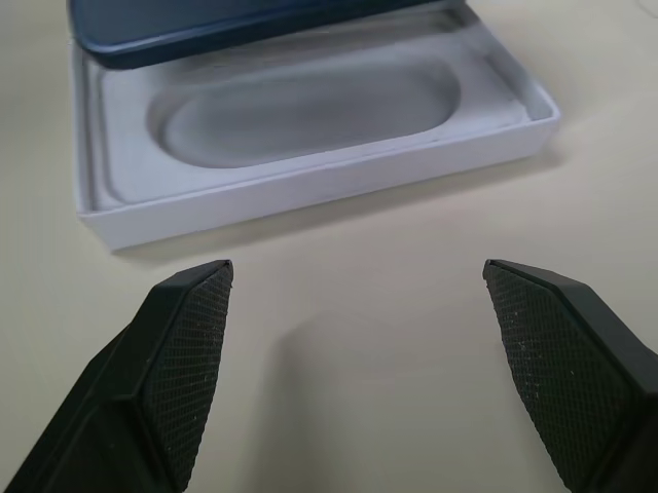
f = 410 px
Are the camera and the spot at (102, 157) separated by more than 70 millimeters? Answer yes or no.
Yes

Straight-line distance, the spot at (173, 38) to the box at (307, 196)? A rough figure will do.
Around 67 millimeters

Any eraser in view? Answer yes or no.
No

How long would a straight line from the spot at (522, 107) to the phone at (236, 27) be? A rough figure will do.
Around 129 millimeters

